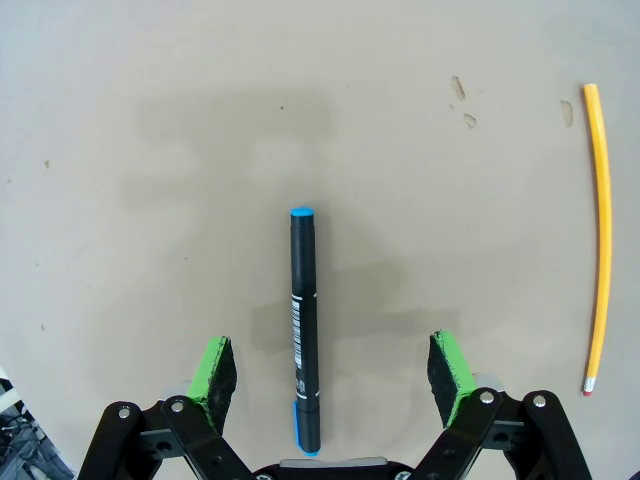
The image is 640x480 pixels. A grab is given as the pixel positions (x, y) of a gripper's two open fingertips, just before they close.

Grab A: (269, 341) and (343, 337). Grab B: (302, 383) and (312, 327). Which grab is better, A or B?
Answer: A

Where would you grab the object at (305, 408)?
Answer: [[272, 356], [341, 356]]

